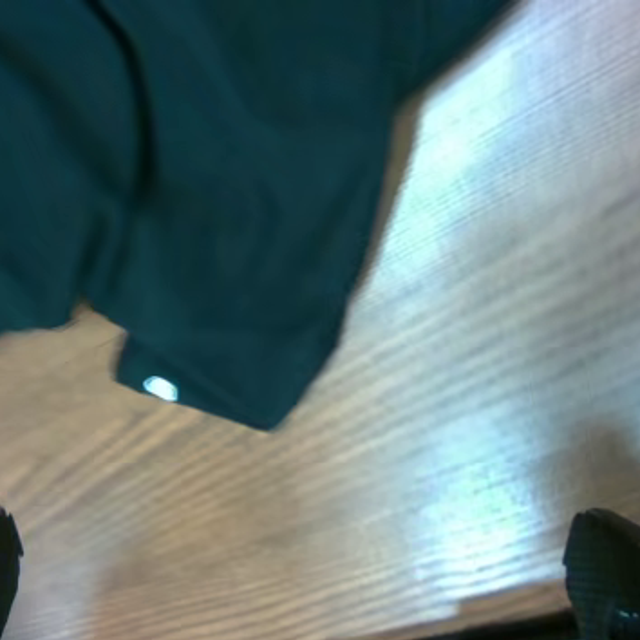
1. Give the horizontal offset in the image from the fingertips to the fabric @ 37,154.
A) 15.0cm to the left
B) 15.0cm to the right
A)
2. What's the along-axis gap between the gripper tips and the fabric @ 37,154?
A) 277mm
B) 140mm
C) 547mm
A)
